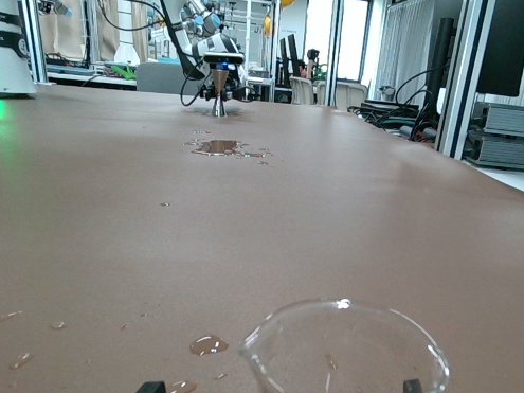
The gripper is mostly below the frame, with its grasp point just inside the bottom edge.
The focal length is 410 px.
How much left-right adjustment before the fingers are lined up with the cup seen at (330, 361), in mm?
Right by 18 mm.

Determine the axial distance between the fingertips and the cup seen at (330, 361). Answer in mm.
29 mm.

